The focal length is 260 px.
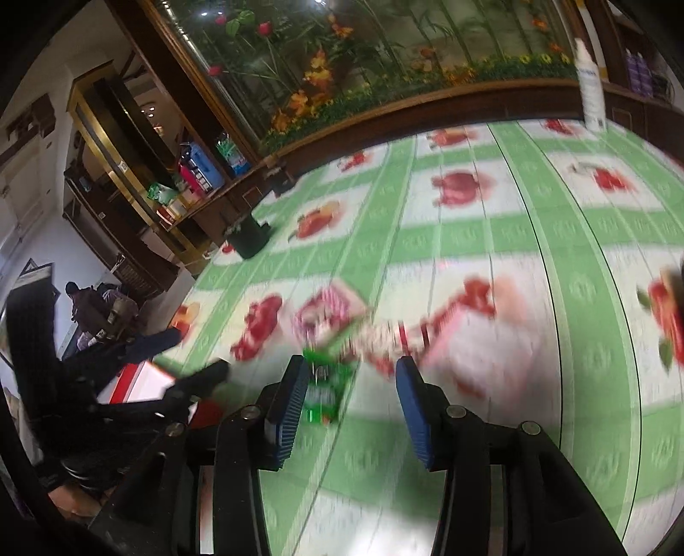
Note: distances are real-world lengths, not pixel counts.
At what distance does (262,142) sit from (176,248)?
1.391 meters

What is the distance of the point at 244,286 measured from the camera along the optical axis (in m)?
0.349

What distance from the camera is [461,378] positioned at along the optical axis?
0.146 meters

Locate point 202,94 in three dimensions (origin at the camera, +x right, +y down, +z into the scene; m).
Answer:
(-0.789, -1.079, 0.944)

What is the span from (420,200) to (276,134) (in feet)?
4.092

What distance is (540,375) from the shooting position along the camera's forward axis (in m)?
0.121

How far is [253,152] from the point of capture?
124.8cm

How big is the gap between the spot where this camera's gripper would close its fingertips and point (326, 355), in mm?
63

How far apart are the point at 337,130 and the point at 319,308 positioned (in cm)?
111.3

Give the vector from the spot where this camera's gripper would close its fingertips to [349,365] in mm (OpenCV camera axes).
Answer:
(-1, 16, 63)

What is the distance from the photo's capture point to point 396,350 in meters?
0.182

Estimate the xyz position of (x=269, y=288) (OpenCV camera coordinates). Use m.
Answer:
(-0.098, -0.008, 0.314)

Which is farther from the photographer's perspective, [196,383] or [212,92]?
[212,92]

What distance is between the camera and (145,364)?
1.080 feet

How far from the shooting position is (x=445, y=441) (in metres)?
0.068

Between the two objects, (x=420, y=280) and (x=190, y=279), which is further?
(x=190, y=279)

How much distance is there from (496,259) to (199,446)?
224mm

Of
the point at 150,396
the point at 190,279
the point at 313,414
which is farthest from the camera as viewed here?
the point at 190,279

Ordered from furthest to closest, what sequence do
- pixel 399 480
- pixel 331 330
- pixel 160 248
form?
pixel 160 248, pixel 331 330, pixel 399 480

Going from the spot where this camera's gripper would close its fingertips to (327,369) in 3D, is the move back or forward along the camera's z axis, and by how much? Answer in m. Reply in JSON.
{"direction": "forward", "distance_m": 0.052}

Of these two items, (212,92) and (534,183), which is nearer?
(534,183)

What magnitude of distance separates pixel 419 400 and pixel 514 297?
4.97 inches

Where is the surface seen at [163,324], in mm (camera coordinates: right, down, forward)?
(-2085, 334, 2424)

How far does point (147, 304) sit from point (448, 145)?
452.3 cm

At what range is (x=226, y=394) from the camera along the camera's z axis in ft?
0.749

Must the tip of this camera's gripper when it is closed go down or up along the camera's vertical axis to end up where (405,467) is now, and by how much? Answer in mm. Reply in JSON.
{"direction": "down", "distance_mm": 63}

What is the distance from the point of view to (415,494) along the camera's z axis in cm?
11.2
